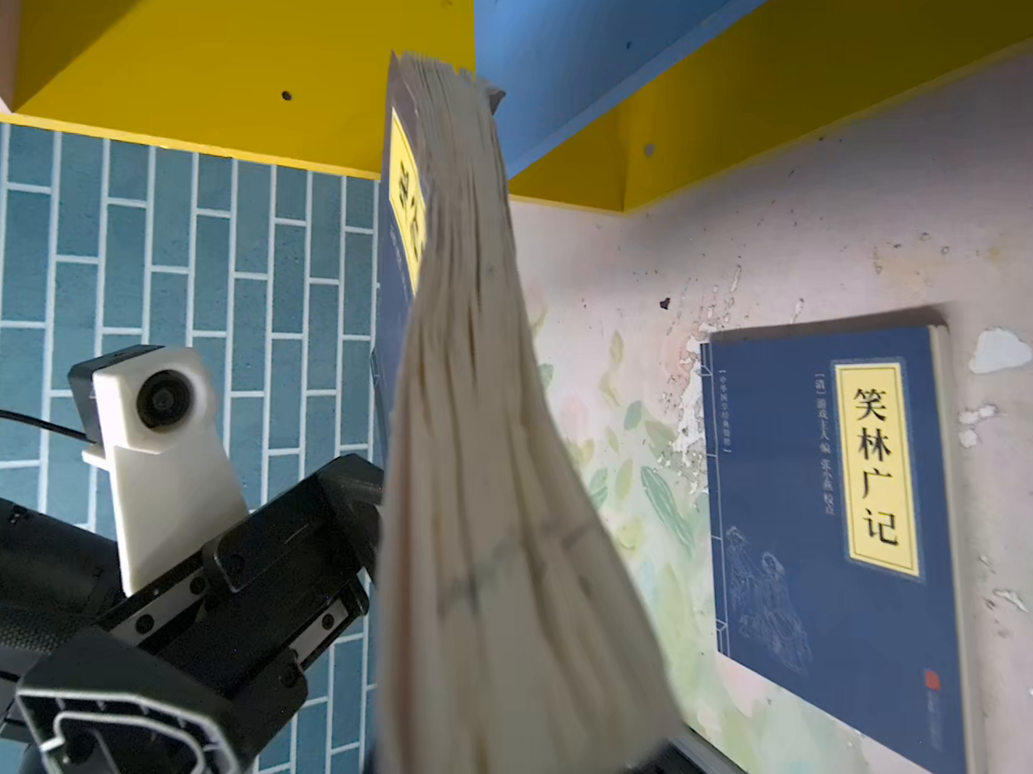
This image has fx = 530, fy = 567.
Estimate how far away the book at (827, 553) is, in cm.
29.2
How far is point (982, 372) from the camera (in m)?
0.230
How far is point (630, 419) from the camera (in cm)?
42.7
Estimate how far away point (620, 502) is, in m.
0.433
